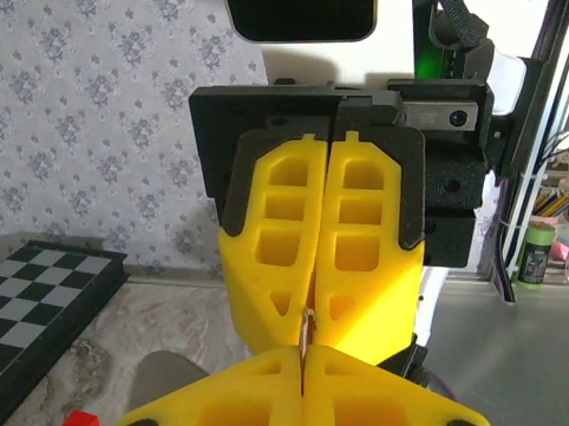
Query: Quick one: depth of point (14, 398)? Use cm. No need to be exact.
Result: 54 centimetres
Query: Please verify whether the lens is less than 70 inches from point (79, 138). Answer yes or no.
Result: yes
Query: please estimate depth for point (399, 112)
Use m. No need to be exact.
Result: 0.14 metres
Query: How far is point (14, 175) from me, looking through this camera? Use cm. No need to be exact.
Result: 77 centimetres
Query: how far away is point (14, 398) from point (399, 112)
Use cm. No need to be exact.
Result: 58 centimetres
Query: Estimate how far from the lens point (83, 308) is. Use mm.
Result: 663 millimetres
